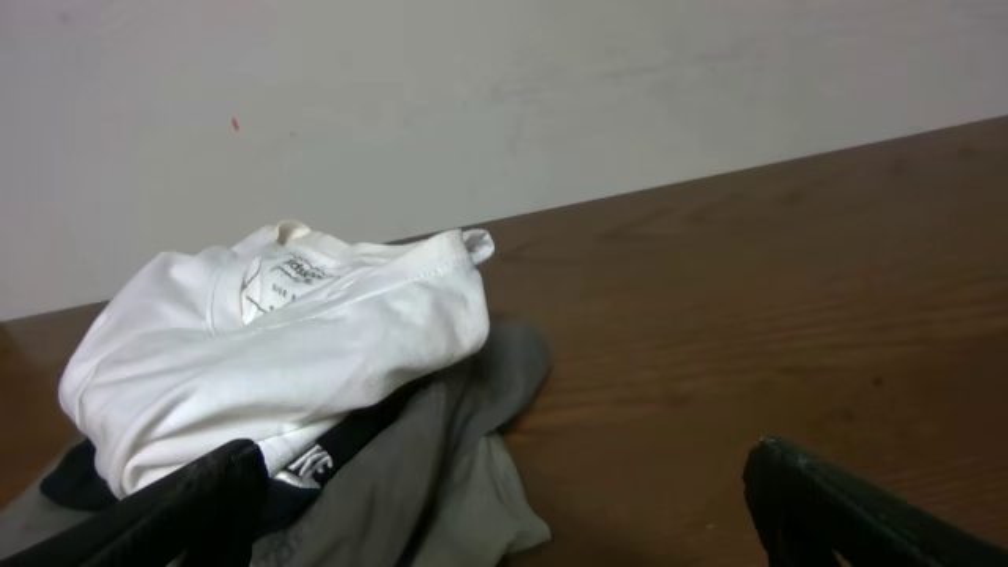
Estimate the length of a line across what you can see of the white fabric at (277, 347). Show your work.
Real size ≈ 19.1 cm
Endpoints: (62, 403), (482, 295)
Size in pixels = √((482 - 62)² + (403 - 295)²) = 434 px
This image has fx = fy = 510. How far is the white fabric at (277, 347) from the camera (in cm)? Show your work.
Distance = focal length × real size / size in pixels = 510 × 19.1 / 434 = 22.4 cm
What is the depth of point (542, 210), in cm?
63.1
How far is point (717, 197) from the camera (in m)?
0.58
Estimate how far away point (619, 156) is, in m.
0.61
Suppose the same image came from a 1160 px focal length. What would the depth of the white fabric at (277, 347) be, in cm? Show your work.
Distance = focal length × real size / size in pixels = 1160 × 19.1 / 434 = 51.1 cm
